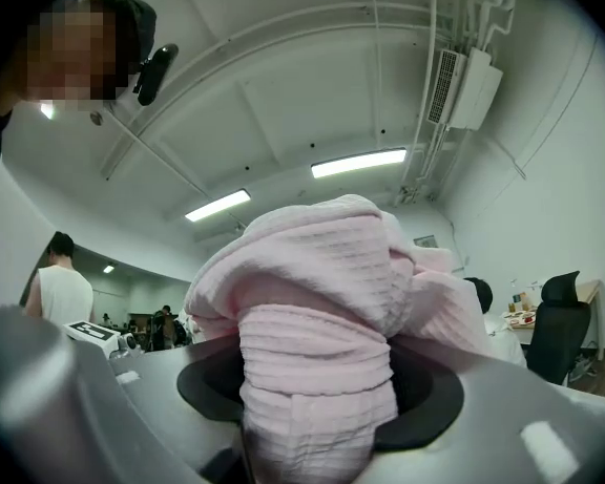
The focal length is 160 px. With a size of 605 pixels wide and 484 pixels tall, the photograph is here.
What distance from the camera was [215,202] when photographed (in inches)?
84.35

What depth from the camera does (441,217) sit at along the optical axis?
8.194 feet

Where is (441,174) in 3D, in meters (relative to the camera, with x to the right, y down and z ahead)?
(2.546, -1.313, 2.226)

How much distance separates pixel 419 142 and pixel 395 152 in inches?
29.18

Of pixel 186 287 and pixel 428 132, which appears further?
pixel 186 287

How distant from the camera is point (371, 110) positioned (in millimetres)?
1661

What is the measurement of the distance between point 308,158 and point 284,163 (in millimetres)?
374

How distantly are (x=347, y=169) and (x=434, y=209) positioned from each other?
226.2cm

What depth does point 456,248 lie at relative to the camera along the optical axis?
220.9 cm

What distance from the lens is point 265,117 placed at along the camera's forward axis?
172.5 cm

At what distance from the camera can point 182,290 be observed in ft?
11.811

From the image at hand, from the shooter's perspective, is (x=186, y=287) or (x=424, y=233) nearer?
(x=424, y=233)

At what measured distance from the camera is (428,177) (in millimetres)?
2282

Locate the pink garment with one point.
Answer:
(317, 285)

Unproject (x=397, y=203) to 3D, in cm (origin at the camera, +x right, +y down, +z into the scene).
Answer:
(187.8, -80.5, 281.9)

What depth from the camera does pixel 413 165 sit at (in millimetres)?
2234

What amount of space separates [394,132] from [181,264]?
470.9 cm

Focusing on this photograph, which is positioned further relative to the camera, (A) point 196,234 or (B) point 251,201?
(A) point 196,234
